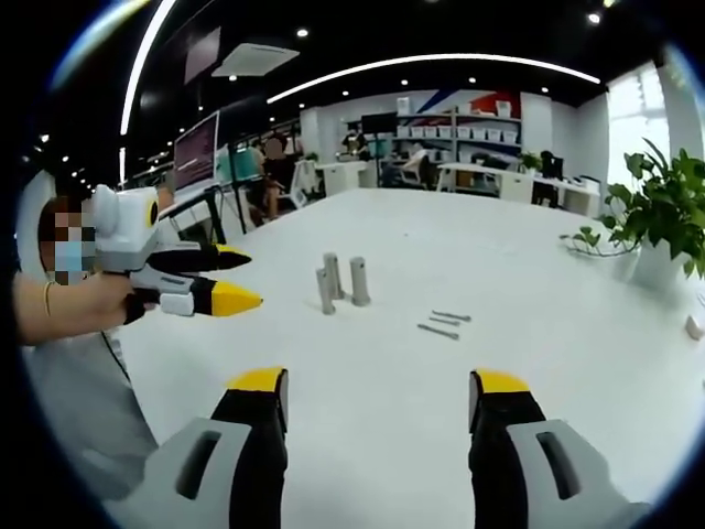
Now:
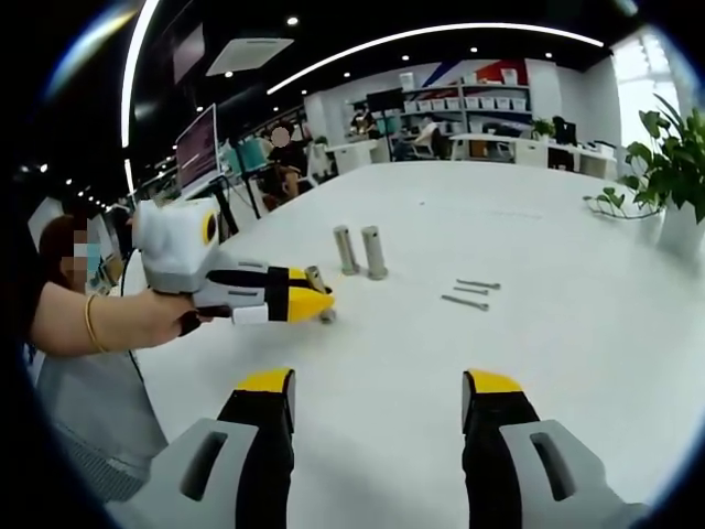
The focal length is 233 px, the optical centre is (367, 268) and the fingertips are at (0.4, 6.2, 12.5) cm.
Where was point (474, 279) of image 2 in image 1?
[447, 311]
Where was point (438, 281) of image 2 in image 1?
[416, 309]
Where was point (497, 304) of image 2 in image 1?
[468, 335]
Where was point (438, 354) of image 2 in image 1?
[413, 376]
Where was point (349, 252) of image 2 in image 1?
[337, 279]
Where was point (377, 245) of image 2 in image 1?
[362, 275]
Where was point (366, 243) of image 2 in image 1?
[353, 272]
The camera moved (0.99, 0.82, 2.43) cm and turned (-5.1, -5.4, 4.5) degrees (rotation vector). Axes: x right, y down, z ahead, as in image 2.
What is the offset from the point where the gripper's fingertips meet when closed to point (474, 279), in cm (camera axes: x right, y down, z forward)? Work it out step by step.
In image 1: (447, 311)
Lens distortion: small
With the camera's turn undone = (447, 311) rotated by (5.1, 5.4, -4.5) degrees = (474, 284)
Parallax in y = 284 - 279 = 5 px, too small to triangulate
Depth by eye ≈ 25.2 cm
Right of the camera ≈ 12.4 cm
Down from the camera ≈ 1.3 cm
Offset = (right, down, depth) - fingertips = (12.4, 1.3, 25.2) - (0.4, 6.2, 12.5) = (12.0, -4.9, 12.7) cm
If I closed now, would that point be between the fingertips? no
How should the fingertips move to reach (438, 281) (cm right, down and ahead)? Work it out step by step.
In image 1: (416, 309)
Lens distortion: small
With the camera's turn undone = (416, 309) rotated by (5.1, 5.4, -4.5) degrees = (441, 284)
Parallax in x = 441 - 438 = 3 px, too small to triangulate
Depth by eye ≈ 26.3 cm
Right of the camera ≈ 8.3 cm
Down from the camera ≈ 1.6 cm
Offset = (right, down, depth) - fingertips = (8.3, 1.6, 26.3) - (0.4, 6.2, 12.5) = (7.9, -4.6, 13.8) cm
If I closed now, would that point be between the fingertips? no
